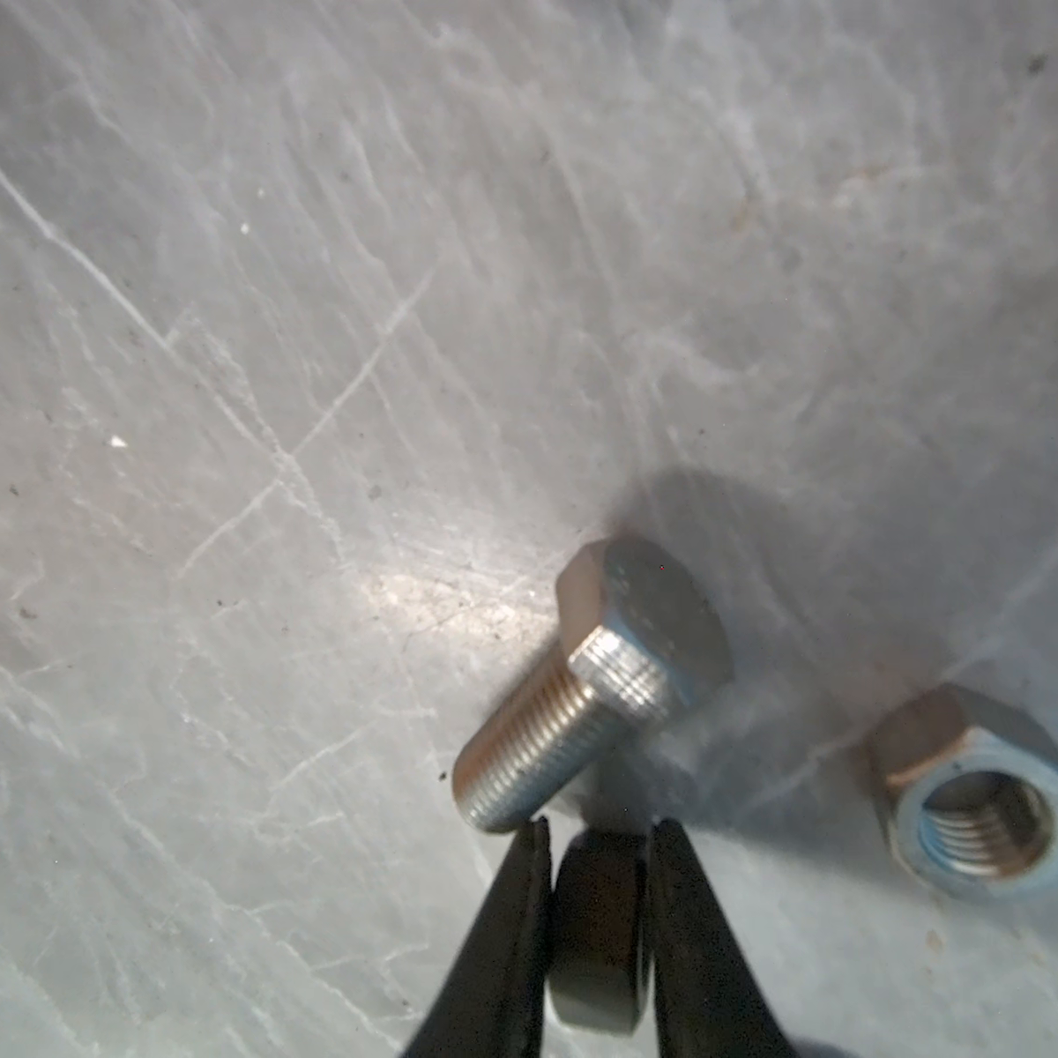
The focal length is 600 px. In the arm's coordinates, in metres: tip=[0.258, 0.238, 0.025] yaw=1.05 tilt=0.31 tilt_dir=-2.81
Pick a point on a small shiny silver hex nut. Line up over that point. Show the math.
Small shiny silver hex nut: at (979, 784)
Spot straight below the gripper: (592, 853)
Gap right in the picture ≈ 0.056 m
Gap up in the picture ≈ 0.016 m
Picture right, in the arm's axes = (cos(yaw), sin(yaw)) = (cos(1.05), sin(1.05)) = (0.498, 0.867)
Picture up, in the arm's axes = (-sin(yaw), cos(yaw)) = (-0.867, 0.498)
Move = gap right × picture right + gap up × picture up = 0.056 × (0.498, 0.867) + 0.016 × (-0.867, 0.498) = (0.014, 0.057) m
Target = tip + move = (0.258, 0.238) + (0.014, 0.057) = (0.272, 0.295) m
Length of the move = √(0.014² + 0.057²) = 0.059 m
Already lined up (within 0.02 m)? 0.059 ≥ 0.02, so no
